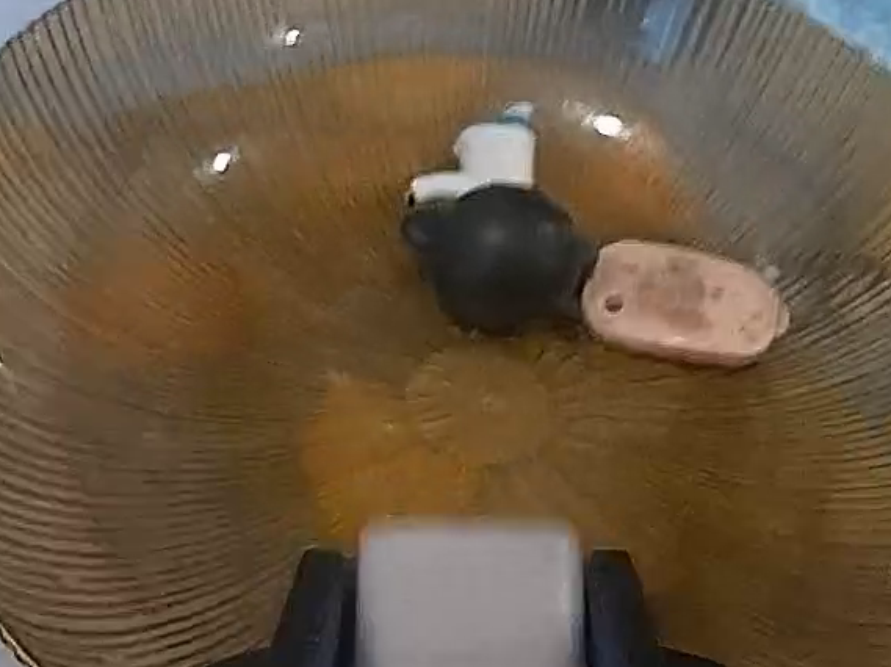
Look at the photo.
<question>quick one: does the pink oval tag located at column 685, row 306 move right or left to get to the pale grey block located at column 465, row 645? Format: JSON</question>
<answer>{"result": "left"}</answer>
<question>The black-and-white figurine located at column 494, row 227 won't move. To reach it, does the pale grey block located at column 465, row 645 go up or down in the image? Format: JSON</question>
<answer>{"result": "up"}</answer>
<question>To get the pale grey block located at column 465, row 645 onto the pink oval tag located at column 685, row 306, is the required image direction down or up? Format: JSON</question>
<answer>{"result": "up"}</answer>
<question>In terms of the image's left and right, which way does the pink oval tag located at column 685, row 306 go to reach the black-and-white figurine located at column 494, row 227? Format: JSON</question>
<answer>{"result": "left"}</answer>
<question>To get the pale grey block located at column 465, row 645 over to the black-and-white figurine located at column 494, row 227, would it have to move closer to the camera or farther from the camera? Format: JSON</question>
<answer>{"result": "farther"}</answer>
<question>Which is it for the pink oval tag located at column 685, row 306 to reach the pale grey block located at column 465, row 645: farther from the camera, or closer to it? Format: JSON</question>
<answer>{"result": "closer"}</answer>
